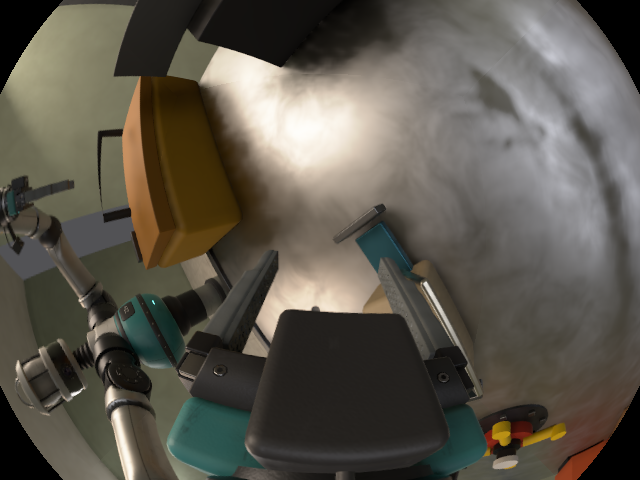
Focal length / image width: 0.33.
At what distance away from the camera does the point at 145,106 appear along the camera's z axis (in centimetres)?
21.3

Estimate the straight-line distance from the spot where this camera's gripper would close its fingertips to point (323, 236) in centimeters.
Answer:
9.4

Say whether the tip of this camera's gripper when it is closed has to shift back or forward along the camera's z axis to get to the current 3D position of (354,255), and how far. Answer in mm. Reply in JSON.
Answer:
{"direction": "forward", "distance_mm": 75}

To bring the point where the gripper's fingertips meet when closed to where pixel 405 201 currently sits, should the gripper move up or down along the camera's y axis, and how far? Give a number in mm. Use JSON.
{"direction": "up", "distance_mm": 57}

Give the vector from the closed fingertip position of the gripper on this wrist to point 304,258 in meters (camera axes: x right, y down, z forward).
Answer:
(-0.028, 0.006, 0.117)

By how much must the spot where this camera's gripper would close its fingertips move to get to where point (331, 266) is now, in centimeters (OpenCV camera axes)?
(0.7, 1.4, 9.6)

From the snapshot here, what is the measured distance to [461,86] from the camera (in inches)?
5.14

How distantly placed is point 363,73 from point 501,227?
21.1 centimetres

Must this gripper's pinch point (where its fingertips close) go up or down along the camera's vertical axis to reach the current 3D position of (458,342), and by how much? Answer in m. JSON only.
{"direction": "down", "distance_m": 0.058}

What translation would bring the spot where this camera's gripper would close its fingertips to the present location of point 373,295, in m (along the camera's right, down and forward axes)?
(0.045, 0.036, 0.032)

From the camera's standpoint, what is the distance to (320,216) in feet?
0.832

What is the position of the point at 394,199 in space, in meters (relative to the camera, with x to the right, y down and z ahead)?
(0.075, -0.041, 0.201)

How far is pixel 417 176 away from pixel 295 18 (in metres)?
0.238

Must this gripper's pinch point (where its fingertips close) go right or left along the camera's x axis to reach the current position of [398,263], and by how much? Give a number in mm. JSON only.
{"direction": "right", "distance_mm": 69}

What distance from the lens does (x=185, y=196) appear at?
0.793 ft

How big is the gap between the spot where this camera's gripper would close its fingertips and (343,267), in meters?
0.091

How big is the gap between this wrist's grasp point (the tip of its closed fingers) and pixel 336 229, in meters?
0.086

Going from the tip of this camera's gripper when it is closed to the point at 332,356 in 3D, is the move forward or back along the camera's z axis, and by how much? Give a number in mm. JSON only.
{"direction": "back", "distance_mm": 132}

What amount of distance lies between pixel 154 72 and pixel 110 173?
92.11 inches

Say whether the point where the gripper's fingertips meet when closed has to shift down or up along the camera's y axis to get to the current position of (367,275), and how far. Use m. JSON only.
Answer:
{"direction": "down", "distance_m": 0.022}
